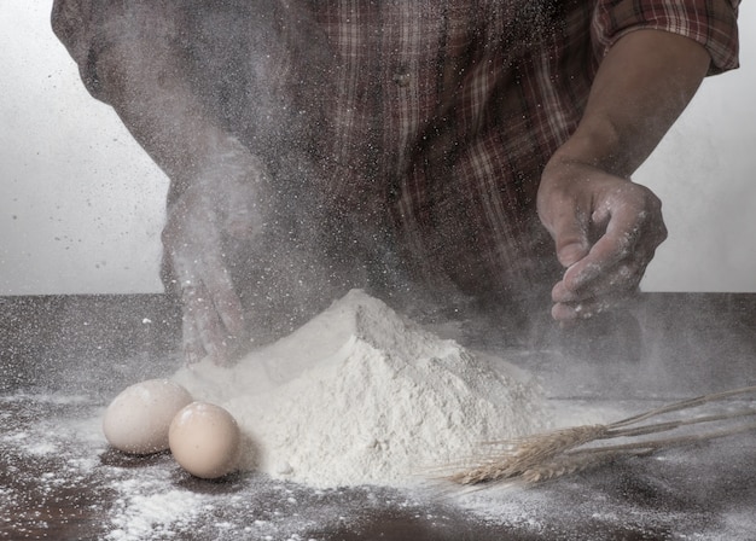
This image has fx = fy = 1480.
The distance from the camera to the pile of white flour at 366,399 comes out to 92.3 cm.
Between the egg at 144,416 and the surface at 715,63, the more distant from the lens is the surface at 715,63.
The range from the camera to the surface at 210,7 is 118.8 cm.
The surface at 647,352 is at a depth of 115.5 cm.
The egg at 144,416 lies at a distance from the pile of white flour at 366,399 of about 13.7 cm.
